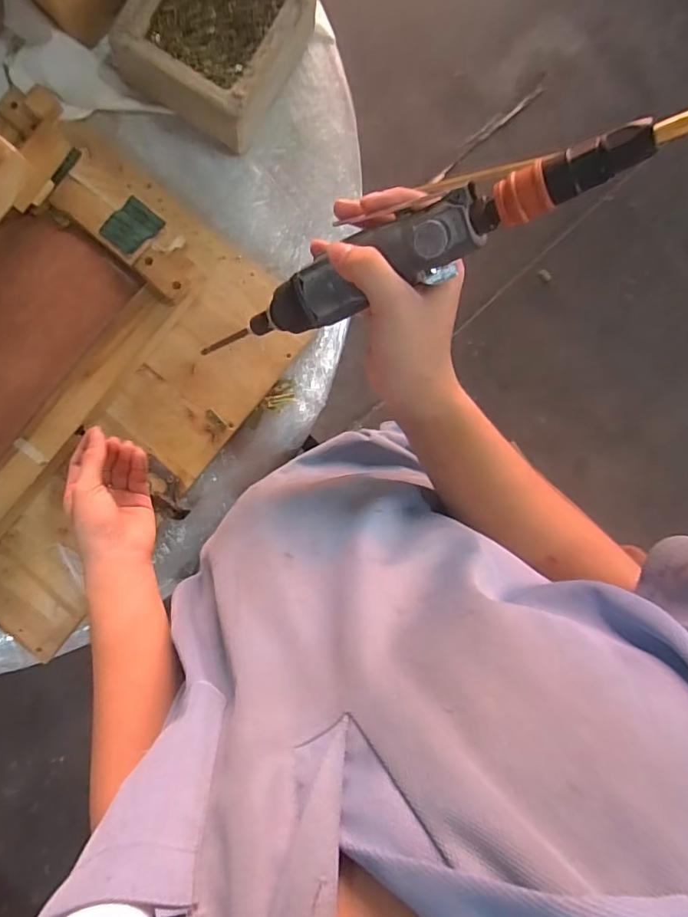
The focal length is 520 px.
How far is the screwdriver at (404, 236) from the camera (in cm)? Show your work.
Opposite edges: (200, 353), (653, 124)
Actual size across the view ≈ 35.6 cm
Apparent size = √((653 − 200)² + (353 − 124)²) = 508 px
Depth = focal length × actual size / apparent size = 520 × 35.6 / 508 = 36.4 cm
